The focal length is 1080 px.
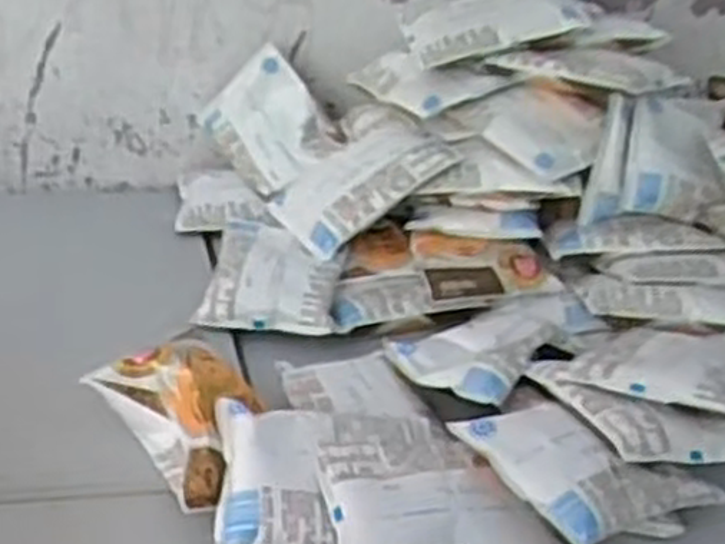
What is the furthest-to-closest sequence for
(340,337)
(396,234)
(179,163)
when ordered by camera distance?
(179,163), (396,234), (340,337)

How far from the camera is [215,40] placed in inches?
35.34

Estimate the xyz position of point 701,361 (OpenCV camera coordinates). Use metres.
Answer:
(0.191, 0.051, 0.622)

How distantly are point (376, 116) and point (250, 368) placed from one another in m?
0.262

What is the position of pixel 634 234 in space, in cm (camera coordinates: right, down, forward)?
(19.2, -2.7, 77.9)

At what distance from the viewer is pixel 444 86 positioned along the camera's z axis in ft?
2.717

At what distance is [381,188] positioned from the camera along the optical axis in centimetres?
78.4

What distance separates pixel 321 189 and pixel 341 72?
16.1cm

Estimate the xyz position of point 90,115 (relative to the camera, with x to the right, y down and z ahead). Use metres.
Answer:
(-0.227, -0.132, 0.900)

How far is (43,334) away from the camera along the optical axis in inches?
28.94

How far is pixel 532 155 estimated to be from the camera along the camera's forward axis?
30.73 inches

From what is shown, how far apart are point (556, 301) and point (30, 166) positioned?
1.478ft

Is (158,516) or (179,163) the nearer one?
(158,516)

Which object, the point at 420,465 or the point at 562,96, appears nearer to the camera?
the point at 420,465

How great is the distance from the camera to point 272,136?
886 millimetres

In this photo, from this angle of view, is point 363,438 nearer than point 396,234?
Yes

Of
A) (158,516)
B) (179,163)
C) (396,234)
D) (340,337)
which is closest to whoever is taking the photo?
(158,516)

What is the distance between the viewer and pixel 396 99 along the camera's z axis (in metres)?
0.861

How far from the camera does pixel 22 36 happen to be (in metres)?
0.851

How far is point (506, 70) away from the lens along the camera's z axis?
2.686 ft

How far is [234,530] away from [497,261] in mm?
321

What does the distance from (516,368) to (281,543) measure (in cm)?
19.1

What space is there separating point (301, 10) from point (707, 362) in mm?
457
